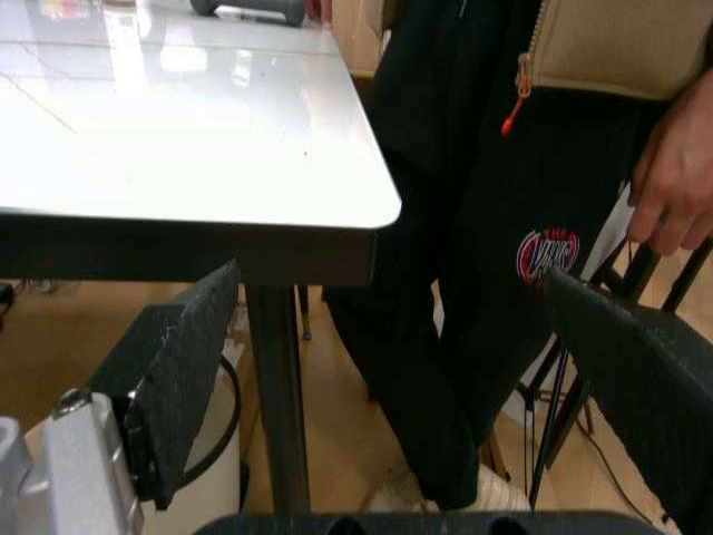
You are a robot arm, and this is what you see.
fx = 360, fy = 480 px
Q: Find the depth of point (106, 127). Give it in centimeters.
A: Approximately 27.4 centimeters.
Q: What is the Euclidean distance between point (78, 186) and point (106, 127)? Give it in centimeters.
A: They're about 8.0 centimeters apart.
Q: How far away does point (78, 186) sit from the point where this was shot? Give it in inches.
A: About 8.4 inches from the camera.
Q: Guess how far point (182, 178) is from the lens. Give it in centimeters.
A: 23.5 centimeters, roughly.
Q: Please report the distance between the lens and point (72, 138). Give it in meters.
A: Estimated at 0.255 meters.
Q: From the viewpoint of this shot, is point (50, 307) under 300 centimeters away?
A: Yes.
